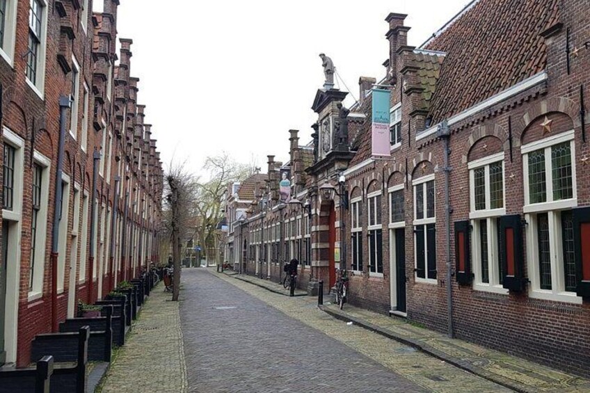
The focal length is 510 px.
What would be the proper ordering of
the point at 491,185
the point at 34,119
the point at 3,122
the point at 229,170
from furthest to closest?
the point at 229,170 > the point at 491,185 > the point at 34,119 > the point at 3,122

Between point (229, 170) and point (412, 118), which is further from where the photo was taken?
point (229, 170)

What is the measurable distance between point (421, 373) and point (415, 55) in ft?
29.5

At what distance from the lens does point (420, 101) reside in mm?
14109

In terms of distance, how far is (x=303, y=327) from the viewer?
14359mm

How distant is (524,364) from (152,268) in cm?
2702

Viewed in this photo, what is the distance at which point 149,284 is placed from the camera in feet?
85.0

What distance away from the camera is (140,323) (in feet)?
49.4

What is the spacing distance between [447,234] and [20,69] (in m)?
9.35

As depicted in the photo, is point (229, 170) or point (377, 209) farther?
point (229, 170)

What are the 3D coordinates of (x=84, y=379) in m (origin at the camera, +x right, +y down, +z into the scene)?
(-2.66, 2.31, 6.45)

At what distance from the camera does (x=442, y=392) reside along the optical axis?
7613mm

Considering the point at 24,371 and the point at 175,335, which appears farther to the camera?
the point at 175,335

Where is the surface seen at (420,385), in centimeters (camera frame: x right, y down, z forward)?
(197, 297, 802)

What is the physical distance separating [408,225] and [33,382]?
11051 millimetres

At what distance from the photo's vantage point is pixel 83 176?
1310 centimetres

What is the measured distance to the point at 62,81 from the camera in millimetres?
10547

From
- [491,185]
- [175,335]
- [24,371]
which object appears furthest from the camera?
[175,335]

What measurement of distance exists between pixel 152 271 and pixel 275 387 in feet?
77.6

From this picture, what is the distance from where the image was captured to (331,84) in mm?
21859

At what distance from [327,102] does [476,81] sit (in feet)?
34.0

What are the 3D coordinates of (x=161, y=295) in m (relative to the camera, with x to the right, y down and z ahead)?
(-6.60, 4.87, 25.19)

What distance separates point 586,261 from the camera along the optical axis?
7809mm
